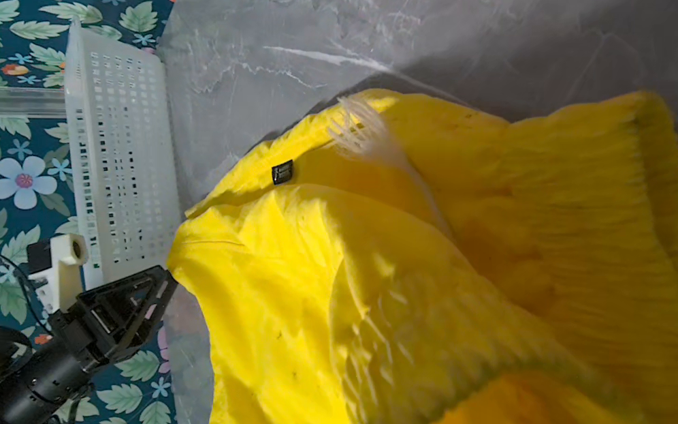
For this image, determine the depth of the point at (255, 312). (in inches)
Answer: 12.4
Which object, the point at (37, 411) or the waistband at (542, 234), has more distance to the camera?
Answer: point at (37, 411)
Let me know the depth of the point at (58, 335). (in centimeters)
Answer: 46.4
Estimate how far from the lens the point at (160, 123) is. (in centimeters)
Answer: 64.3
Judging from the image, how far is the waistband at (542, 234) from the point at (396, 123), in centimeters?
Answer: 8.2
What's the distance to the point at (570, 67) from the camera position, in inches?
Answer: 6.5
